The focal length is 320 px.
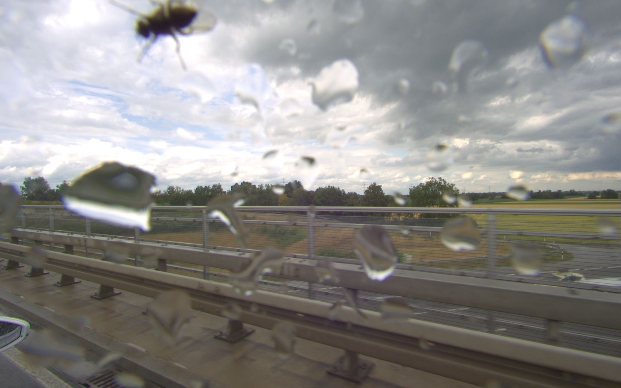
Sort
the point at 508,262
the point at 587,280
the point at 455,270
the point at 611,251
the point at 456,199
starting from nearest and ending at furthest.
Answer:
the point at 611,251
the point at 587,280
the point at 455,270
the point at 508,262
the point at 456,199

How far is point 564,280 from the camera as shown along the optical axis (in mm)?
28546

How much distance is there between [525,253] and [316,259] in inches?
1489

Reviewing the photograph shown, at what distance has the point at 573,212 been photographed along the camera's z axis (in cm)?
260

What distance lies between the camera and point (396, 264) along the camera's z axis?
40214 millimetres

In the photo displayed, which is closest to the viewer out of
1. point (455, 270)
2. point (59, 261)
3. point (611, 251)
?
point (611, 251)

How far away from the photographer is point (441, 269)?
127 ft

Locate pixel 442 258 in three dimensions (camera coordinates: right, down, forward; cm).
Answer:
(2004, 861, 4846)

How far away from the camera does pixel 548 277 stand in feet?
98.6

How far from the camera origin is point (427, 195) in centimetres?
7841

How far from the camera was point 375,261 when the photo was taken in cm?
4311

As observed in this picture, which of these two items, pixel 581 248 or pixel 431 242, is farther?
pixel 431 242

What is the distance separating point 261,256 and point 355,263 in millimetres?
16874

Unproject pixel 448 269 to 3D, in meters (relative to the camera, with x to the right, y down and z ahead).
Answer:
(16.76, 8.13, 38.56)

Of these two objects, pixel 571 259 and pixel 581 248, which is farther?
pixel 571 259

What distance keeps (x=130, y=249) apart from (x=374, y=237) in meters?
68.9

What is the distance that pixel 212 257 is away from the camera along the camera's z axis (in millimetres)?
46665

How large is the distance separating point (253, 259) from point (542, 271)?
35691 mm

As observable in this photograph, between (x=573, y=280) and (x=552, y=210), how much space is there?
34690mm

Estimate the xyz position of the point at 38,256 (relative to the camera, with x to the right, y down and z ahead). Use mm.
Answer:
(-4667, 939, 5452)

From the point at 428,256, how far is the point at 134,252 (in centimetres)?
5167

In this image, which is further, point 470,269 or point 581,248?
point 470,269

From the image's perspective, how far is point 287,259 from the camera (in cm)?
4406
